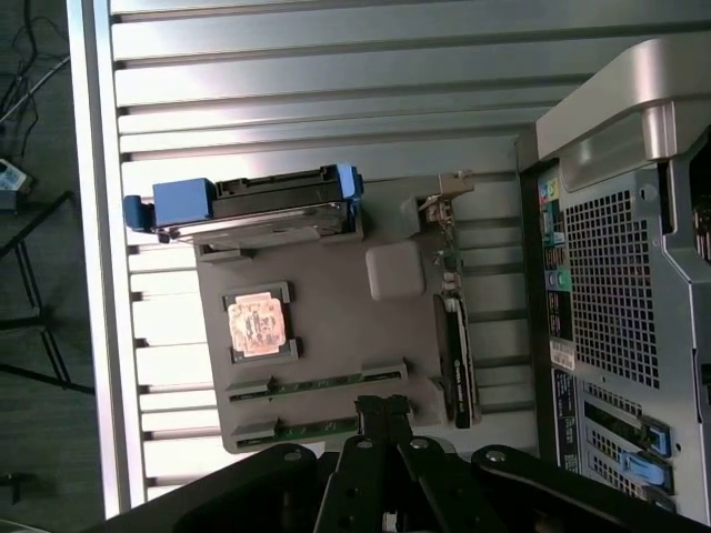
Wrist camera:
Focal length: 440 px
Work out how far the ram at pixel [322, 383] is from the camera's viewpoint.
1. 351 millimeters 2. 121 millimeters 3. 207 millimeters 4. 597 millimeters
1.
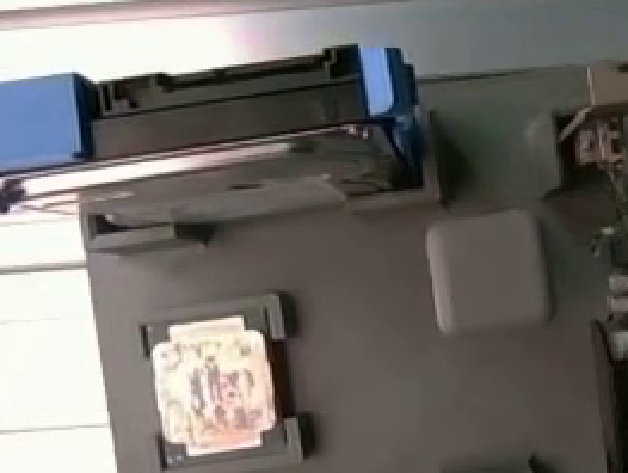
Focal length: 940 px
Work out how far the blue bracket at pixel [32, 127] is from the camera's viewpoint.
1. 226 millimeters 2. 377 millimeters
1.
